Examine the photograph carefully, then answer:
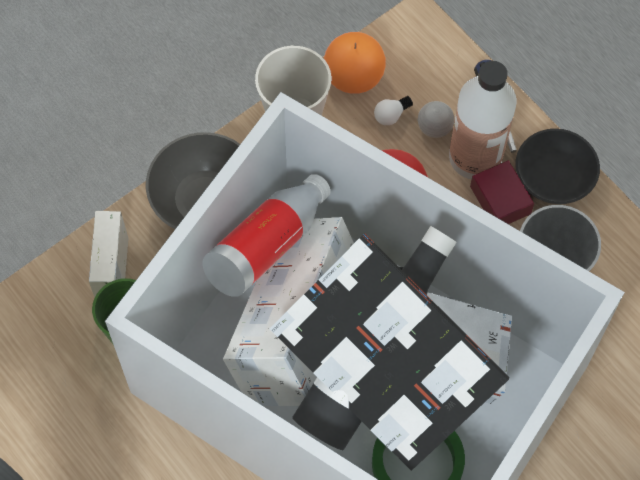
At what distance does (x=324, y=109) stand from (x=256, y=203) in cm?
20.5

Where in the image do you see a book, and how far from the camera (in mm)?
(389, 352), 1439 mm

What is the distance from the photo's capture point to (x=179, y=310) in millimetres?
1597

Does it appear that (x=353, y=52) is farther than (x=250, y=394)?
Yes

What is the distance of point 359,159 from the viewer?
153.7 cm

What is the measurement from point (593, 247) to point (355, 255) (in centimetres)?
32.5

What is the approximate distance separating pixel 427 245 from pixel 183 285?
26.6 centimetres

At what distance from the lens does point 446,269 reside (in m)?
1.636

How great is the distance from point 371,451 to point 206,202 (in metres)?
0.335

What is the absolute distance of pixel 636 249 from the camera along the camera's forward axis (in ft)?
5.640

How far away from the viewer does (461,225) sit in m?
1.522

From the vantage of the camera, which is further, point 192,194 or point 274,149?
point 192,194

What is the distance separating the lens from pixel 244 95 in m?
2.525

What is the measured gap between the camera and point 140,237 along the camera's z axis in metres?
1.724

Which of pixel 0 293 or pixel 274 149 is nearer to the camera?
pixel 274 149

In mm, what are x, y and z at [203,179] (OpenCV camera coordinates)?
(-135, -70, 1749)

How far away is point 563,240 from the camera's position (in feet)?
5.502

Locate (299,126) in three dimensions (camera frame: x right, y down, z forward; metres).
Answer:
(-0.021, -0.117, 1.557)
